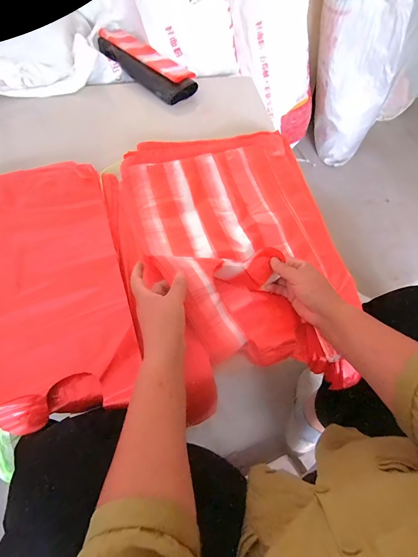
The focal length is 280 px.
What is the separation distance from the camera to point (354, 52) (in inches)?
36.91

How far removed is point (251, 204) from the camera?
1.864ft

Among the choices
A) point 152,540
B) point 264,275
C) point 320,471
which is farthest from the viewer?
point 264,275

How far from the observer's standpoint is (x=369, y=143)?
4.294 feet

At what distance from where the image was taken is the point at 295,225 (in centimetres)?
54.1

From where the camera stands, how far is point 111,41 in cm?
74.4

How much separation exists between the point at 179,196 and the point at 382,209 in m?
0.930

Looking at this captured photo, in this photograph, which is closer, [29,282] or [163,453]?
[163,453]

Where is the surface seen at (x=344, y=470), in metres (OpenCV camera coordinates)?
(0.163, 0.232, 0.338)

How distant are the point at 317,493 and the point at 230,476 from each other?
0.488 feet

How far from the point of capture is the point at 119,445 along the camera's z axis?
0.300 meters

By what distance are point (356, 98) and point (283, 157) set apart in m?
0.717

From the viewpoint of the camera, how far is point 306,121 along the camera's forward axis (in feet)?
3.715

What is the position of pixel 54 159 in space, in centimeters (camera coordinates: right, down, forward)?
(-45.0, -34.9, 81.8)

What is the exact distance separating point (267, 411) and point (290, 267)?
49.8 cm

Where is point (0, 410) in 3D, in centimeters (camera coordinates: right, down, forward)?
(-28.3, 17.9, 38.1)

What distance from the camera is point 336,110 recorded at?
1089mm

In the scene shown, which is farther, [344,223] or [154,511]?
[344,223]

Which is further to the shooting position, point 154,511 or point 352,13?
point 352,13

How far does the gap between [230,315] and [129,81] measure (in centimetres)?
74.1

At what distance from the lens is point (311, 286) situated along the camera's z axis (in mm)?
423

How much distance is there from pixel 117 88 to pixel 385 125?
1237mm

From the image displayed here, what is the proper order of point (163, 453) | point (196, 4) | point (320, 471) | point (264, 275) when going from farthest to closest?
point (196, 4) → point (264, 275) → point (320, 471) → point (163, 453)
